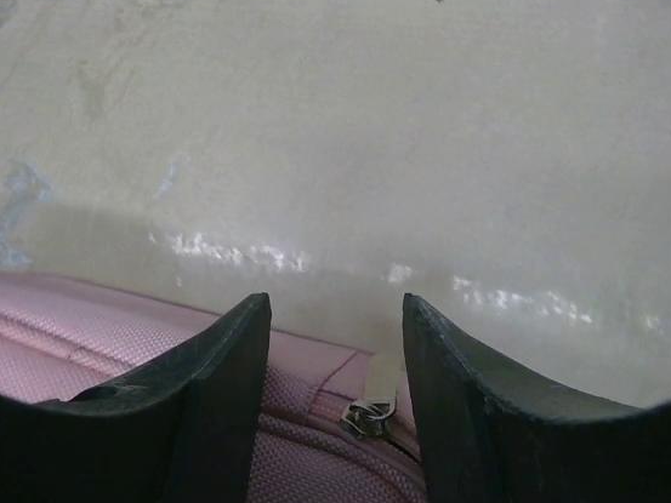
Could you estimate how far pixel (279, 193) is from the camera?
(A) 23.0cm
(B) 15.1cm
(A) 23.0cm
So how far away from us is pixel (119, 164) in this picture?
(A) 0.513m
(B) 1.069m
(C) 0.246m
(C) 0.246m
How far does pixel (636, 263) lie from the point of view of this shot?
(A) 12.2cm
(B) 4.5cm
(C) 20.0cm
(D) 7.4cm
(C) 20.0cm
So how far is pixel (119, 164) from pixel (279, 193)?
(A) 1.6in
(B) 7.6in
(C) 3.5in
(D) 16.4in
(C) 3.5in
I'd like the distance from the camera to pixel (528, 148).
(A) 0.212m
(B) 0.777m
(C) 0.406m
(A) 0.212m
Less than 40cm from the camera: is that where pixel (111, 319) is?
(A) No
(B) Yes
(B) Yes
